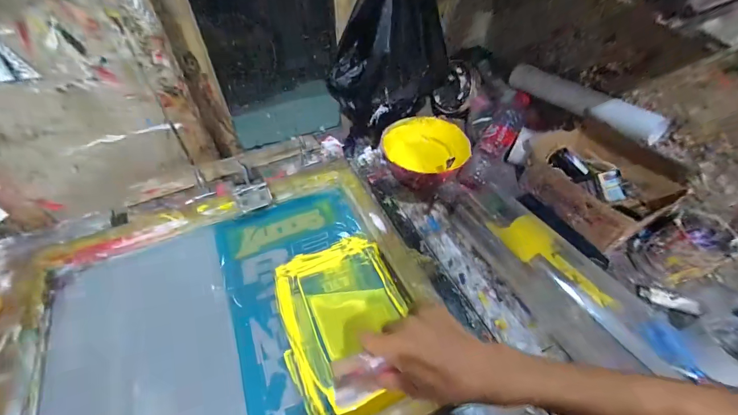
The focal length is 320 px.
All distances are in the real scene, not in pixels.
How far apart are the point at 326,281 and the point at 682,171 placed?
1.974ft

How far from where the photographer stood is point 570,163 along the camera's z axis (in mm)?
638

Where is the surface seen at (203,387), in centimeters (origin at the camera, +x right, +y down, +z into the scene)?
(-25.3, 27.5, 49.7)

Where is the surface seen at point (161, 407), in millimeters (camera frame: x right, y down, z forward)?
(-291, 280, 455)

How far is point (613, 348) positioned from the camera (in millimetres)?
467

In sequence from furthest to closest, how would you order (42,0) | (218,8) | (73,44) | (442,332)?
1. (218,8)
2. (73,44)
3. (42,0)
4. (442,332)

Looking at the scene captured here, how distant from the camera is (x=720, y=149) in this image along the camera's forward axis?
49.3 cm

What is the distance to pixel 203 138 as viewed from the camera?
68.3 centimetres

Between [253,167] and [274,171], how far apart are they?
7.2 centimetres

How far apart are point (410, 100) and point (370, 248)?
1.248ft

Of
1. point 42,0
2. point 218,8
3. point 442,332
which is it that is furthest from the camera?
point 218,8

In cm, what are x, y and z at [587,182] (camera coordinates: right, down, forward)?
(41.3, -4.7, 61.1)

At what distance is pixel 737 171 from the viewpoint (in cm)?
47.9

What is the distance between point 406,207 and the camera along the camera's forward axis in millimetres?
643

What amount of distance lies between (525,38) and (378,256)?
57.3 centimetres

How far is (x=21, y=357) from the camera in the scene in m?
0.42

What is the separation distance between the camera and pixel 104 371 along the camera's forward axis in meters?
0.44

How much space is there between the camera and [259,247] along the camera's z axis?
22.33 inches

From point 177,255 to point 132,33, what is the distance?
1.193ft

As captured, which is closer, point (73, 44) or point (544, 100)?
point (73, 44)

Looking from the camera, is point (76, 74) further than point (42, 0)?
Yes

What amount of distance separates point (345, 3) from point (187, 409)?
806 millimetres

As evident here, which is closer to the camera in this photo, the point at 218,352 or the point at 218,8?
the point at 218,352
